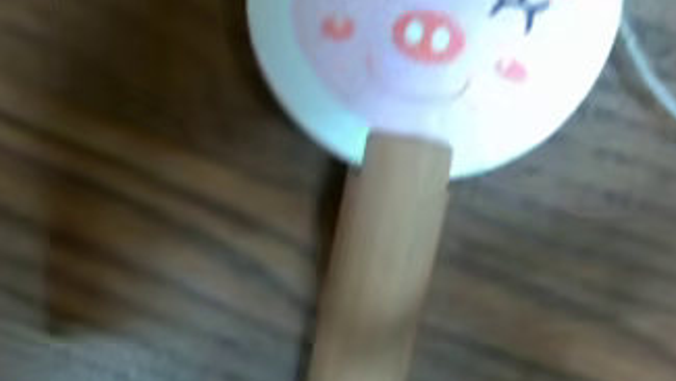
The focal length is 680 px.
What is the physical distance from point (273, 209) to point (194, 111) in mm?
20

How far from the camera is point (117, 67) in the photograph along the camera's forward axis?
0.104m

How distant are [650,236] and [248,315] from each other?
0.069 metres

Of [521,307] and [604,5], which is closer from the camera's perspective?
[604,5]

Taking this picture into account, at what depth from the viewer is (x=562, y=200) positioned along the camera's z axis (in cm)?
11.2

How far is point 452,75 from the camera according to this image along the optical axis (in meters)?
0.097

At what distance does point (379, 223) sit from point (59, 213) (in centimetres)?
5.3

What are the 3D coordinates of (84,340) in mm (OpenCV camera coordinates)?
(-44, 26, 115)

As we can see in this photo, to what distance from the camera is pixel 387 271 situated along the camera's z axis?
101 mm

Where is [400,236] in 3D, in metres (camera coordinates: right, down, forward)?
(0.009, 0.007, 0.100)

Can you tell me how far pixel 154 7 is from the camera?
102 mm

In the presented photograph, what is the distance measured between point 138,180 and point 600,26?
0.074m

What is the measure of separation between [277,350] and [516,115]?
0.056 meters

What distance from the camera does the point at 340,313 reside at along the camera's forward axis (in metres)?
0.104

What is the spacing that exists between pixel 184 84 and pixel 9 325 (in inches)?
2.06

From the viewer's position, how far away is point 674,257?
115mm

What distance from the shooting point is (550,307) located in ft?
0.382

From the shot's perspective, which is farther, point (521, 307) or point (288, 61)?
point (521, 307)

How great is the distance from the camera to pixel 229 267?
11.3cm

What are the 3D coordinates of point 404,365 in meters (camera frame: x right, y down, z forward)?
(0.010, 0.028, 0.108)
